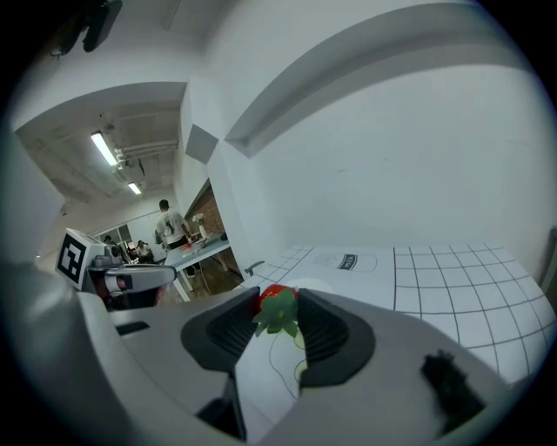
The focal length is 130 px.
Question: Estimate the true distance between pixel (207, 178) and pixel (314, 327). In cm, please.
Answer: 147.0 cm

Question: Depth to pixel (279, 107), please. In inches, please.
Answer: 21.0 in

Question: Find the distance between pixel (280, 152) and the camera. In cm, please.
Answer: 63.7 cm

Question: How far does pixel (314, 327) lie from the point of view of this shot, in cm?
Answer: 7.9 cm

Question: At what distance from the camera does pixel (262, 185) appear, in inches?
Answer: 32.6 in

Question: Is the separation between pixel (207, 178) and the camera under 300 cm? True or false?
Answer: True

